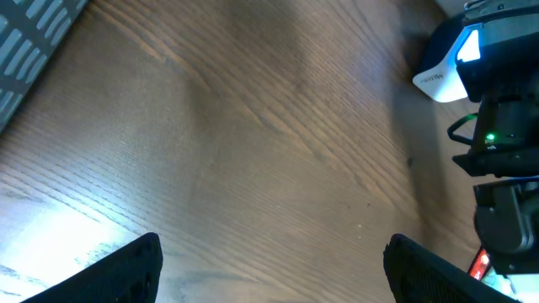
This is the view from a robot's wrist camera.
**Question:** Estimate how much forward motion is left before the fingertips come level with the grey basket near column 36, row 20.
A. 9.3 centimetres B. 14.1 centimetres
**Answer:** B. 14.1 centimetres

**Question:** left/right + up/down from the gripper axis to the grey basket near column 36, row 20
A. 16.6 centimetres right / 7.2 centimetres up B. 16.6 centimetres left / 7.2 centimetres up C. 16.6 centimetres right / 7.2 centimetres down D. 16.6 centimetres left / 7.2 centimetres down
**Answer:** B. 16.6 centimetres left / 7.2 centimetres up

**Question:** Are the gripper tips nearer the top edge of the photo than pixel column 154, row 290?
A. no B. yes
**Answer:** B. yes

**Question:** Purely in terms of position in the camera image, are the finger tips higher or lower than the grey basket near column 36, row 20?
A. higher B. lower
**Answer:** B. lower

